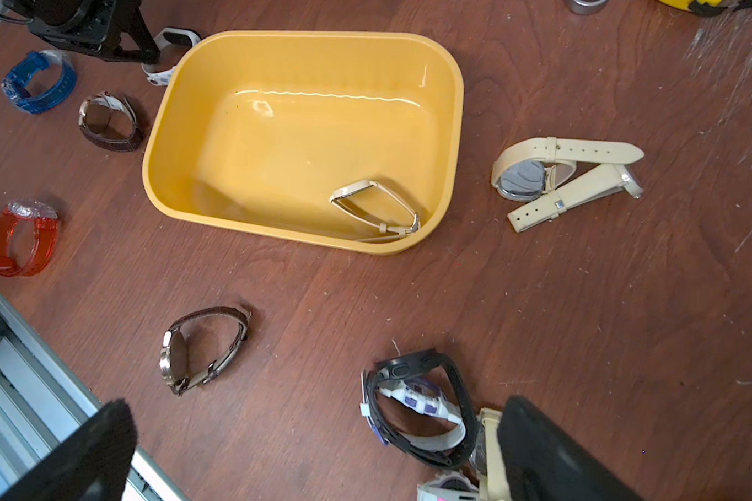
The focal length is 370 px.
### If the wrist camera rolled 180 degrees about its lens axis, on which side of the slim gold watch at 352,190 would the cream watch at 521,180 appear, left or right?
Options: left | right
left

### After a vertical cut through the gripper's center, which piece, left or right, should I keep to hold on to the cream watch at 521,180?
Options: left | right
right

